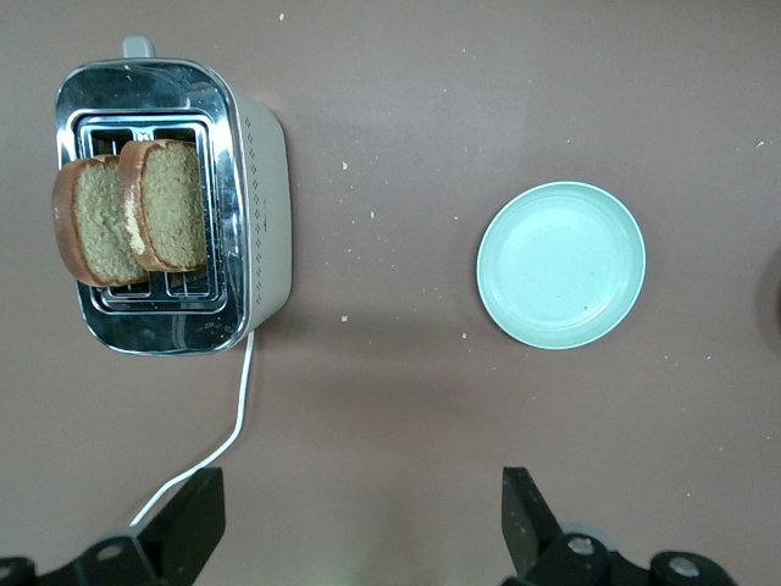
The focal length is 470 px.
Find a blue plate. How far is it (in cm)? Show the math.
Position in the image: (563, 249)
Edges: (477, 265), (644, 265)
Size in pixels = 644 - 477 = 167 px
Physical size: about 19.7 cm
Depth = focal length * physical size / size in pixels = 470 * 19.7 / 167 = 55.4 cm
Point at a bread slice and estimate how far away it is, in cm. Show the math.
Position in the image: (95, 253)
Edges: (78, 160), (108, 284)
Size in pixels = sqrt((108 - 78)^2 + (284 - 160)^2) = 128 px
Physical size: about 9.7 cm
Depth = focal length * physical size / size in pixels = 470 * 9.7 / 128 = 35.6 cm
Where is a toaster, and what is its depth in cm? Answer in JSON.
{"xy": [139, 97], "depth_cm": 37.3}
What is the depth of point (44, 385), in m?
0.62
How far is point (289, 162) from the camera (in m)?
0.56
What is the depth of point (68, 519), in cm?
65.2
